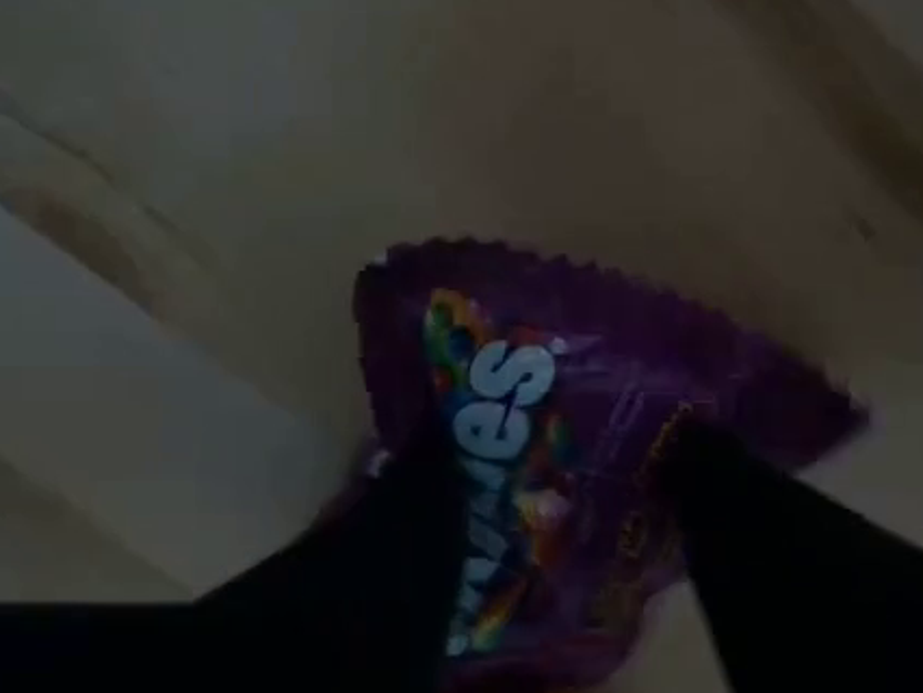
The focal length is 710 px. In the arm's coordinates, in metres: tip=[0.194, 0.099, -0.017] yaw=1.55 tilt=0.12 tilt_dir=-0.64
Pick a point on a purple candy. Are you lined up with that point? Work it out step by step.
Purple candy: at (560, 429)
Where the gripper would land: (578, 455)
Error right in the picture ≈ -0.003 m
Error up in the picture ≈ 0.012 m
Picture right, in the arm's axes = (cos(yaw), sin(yaw)) = (cos(1.55), sin(1.55)) = (0.021, 1.000)
Picture up, in the arm's axes = (-sin(yaw), cos(yaw)) = (-1.000, 0.021)
Move = error right * picture right + error up * picture up = -0.003 * (0.021, 1.000) + 0.012 * (-1.000, 0.021) = (-0.012, -0.003) m
New position = tip + move = (0.194, 0.099) + (-0.012, -0.003) = (0.182, 0.096) m
Length of the move = sqrt((-0.012)^2 + (-0.003)^2) = 0.012 m
Lined up (within 0.02 m)? 0.012 < 0.02, so yes
